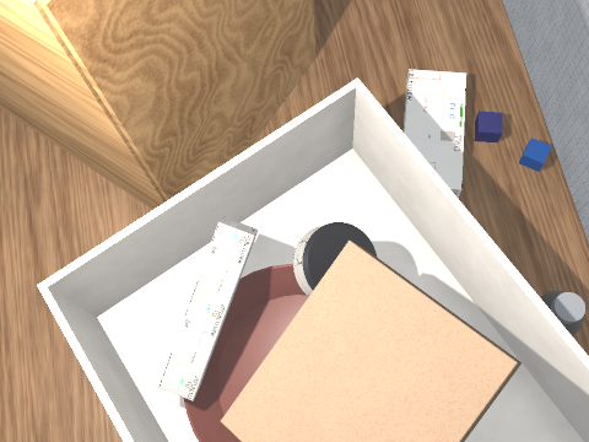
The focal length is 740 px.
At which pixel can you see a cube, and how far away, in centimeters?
(488, 127), 92.5 centimeters

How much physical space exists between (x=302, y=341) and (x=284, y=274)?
155 mm

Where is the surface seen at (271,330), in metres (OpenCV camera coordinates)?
(-0.026, 0.126, 0.855)

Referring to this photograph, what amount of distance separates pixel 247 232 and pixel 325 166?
228 mm

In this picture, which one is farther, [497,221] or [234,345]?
[497,221]

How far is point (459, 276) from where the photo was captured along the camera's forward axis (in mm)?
877

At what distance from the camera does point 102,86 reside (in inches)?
22.60

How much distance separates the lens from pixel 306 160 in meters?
0.89

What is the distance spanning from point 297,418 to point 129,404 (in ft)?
0.65

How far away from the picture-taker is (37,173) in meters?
0.97

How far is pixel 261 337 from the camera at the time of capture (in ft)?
2.81

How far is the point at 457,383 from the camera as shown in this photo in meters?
0.64

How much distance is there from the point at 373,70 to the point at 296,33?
15.1cm

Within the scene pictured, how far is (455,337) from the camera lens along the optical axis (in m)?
0.65

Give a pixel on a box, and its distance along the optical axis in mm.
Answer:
[207, 307], 766 mm

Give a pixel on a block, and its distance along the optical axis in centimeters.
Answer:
(535, 155), 91.3 centimeters

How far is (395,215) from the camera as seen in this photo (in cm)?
92.3

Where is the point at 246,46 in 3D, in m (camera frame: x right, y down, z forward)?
(-0.051, -0.184, 0.773)
